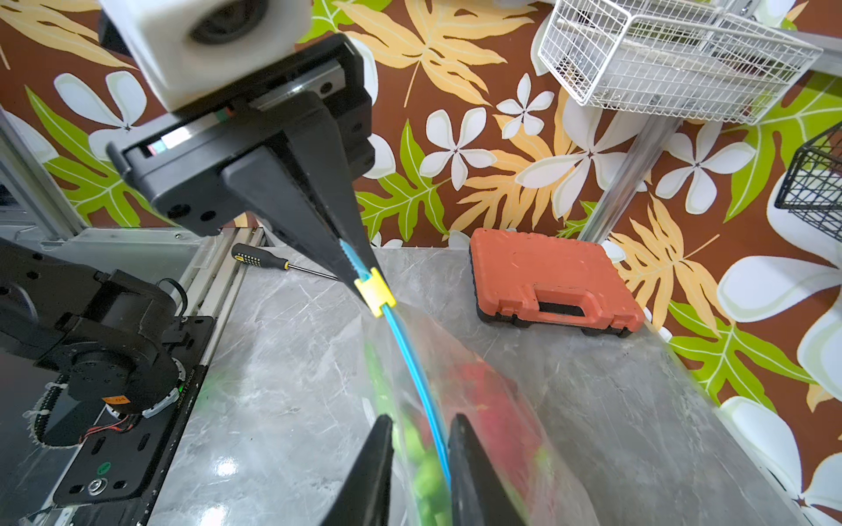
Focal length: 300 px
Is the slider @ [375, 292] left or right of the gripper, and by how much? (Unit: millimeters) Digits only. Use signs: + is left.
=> 19
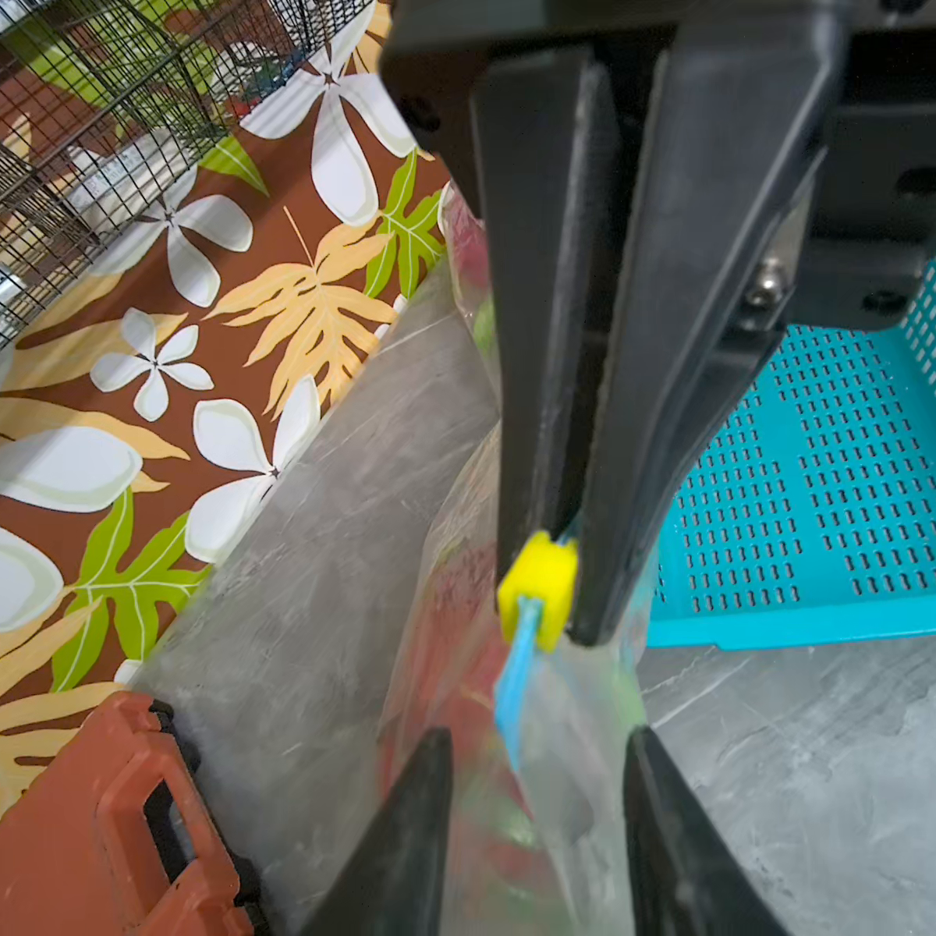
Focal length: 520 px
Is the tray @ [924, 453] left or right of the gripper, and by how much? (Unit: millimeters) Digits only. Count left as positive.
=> -271
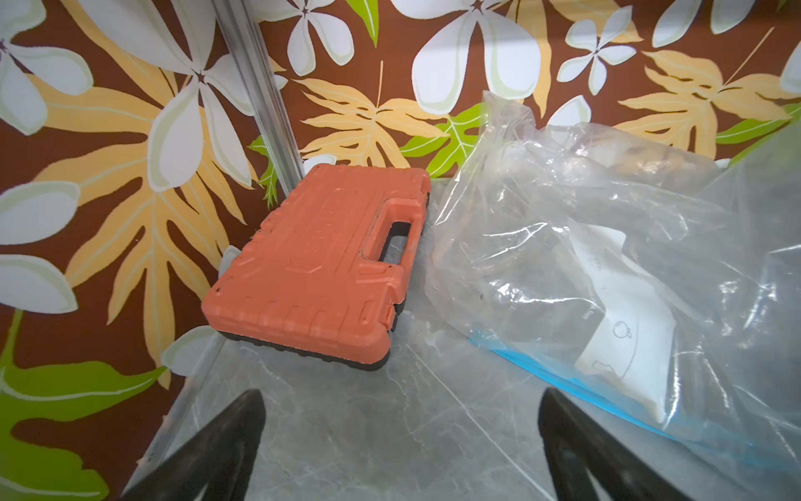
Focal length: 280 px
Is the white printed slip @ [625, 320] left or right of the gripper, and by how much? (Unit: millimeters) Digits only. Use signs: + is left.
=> -137
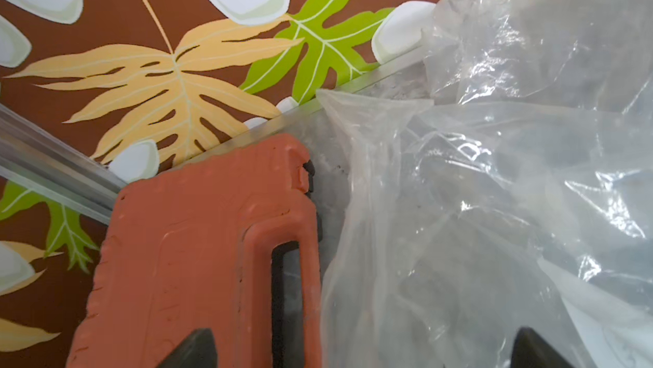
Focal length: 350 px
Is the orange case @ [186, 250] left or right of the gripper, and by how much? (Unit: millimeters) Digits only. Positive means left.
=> 137
